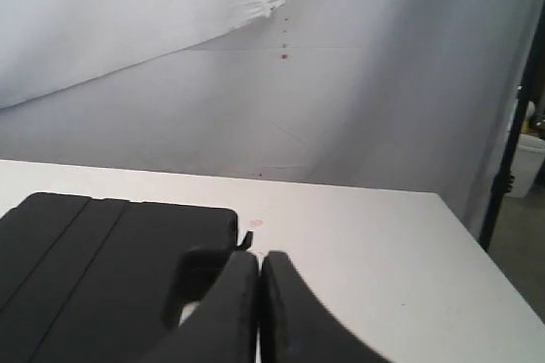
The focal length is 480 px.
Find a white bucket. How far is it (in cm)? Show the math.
Location: (532, 149)
Edge pixels: (521, 197), (537, 138)
Apparent span = sqrt((537 - 521)^2 + (197 - 138)^2) = 61 px
Actual span: about 32.0 cm
Distance from the camera = focal length * actual span / apparent span = 480 * 32.0 / 61 = 251.8 cm
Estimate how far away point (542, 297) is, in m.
1.698
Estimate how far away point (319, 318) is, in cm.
8.4
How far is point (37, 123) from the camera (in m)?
0.946
